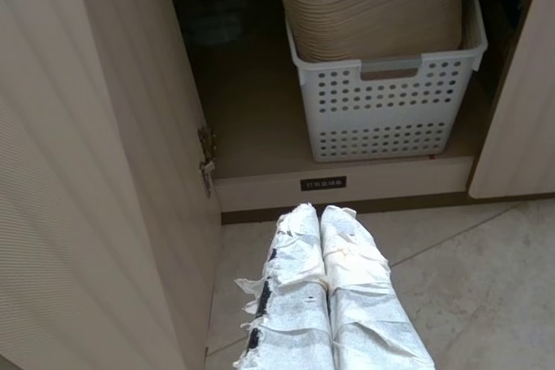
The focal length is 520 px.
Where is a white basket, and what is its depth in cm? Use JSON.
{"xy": [379, 117], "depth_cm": 78.2}
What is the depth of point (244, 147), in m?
0.888
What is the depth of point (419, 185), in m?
0.841
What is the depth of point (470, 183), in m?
0.807
